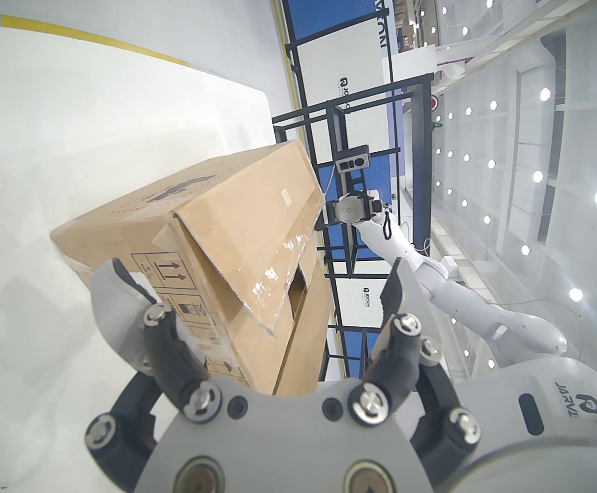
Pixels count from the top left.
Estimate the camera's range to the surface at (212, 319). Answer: Measured from the camera, the surface at (212, 319) is 165 millimeters away.
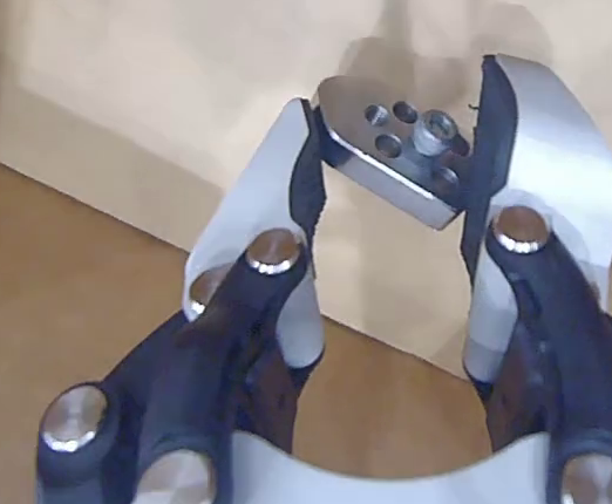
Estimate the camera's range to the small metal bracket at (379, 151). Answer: Measured from the camera, the small metal bracket at (379, 151) is 123 millimeters away.
